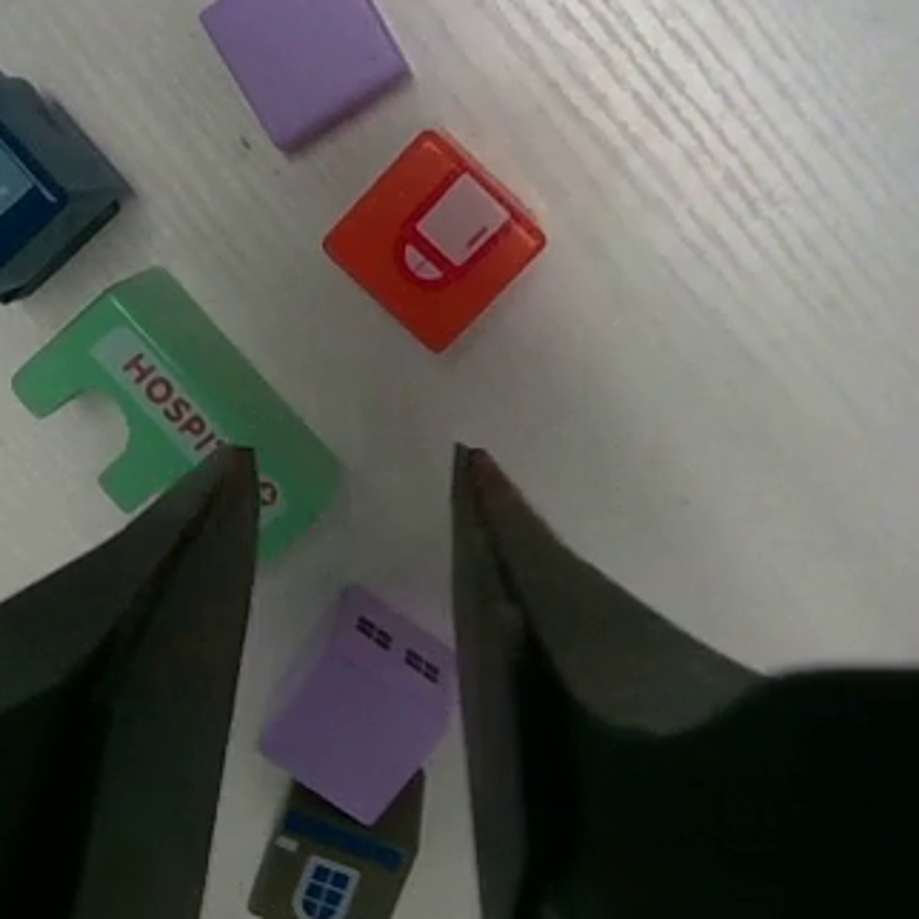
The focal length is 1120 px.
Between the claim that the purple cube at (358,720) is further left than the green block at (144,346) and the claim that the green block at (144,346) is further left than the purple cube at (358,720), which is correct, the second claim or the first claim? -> the second claim
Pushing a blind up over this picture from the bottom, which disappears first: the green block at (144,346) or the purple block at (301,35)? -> the green block
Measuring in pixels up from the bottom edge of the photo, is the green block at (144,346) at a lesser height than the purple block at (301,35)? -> yes
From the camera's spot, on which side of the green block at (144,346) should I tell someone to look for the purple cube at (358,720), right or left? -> right
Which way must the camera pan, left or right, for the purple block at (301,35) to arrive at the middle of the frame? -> left
